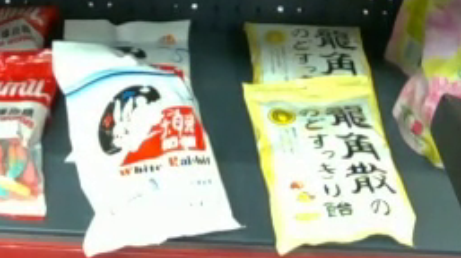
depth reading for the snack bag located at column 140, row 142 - 483mm
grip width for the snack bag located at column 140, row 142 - 107mm
